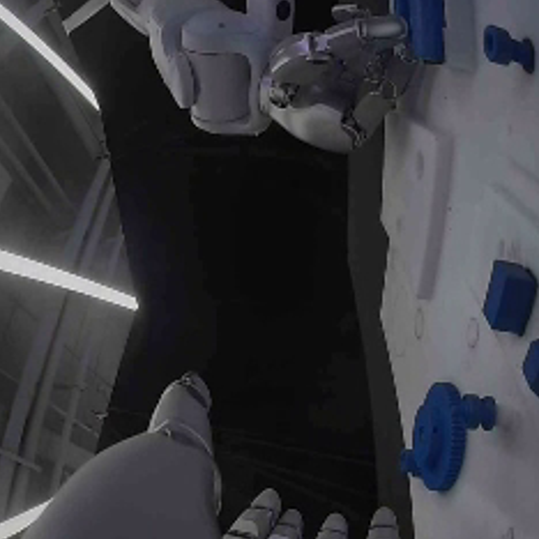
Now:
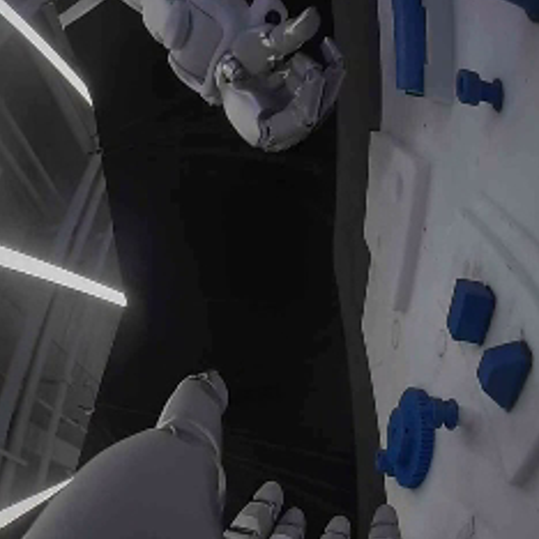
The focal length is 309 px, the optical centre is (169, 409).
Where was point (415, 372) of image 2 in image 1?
[443, 365]
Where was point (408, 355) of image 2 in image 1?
[435, 347]
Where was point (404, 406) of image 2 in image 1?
[431, 403]
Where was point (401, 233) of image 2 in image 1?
[423, 214]
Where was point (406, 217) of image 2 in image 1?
[428, 196]
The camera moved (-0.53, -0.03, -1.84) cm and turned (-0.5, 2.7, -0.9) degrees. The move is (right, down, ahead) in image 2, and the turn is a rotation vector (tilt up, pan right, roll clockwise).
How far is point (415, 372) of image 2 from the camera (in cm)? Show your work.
Same point in image 1: (443, 365)
Lens distortion: too large to triangulate
Depth by eye ≈ 18.9 cm
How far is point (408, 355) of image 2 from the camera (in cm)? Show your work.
Same point in image 1: (435, 347)
Lens distortion: too large to triangulate
Depth by eye ≈ 20.1 cm
